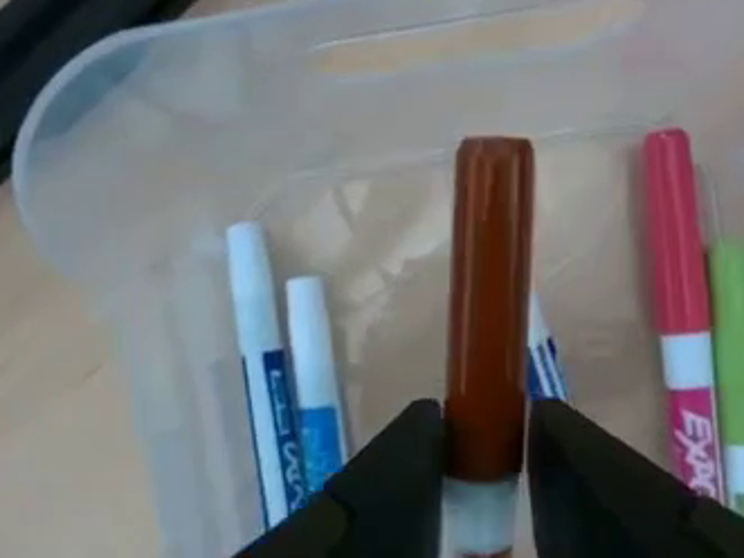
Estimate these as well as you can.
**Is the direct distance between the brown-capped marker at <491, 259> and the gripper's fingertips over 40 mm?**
no

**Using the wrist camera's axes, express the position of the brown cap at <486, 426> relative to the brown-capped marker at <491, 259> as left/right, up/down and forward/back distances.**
left by 0 mm, down by 22 mm, forward by 2 mm

